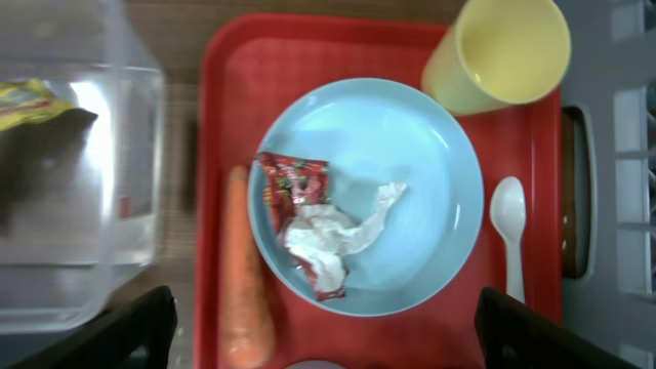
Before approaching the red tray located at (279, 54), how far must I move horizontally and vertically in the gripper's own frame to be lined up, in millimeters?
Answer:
Shift 41mm left and 48mm up.
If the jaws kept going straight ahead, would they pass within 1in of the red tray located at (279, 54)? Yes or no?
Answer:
no
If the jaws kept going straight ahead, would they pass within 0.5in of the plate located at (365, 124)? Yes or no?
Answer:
no
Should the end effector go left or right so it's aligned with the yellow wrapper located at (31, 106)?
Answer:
Easy: left.
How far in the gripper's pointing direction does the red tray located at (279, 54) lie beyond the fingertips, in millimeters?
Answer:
About 224mm along the axis.
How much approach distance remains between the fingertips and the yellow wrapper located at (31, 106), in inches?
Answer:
6.4in more.
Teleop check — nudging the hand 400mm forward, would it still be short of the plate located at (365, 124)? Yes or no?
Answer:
no
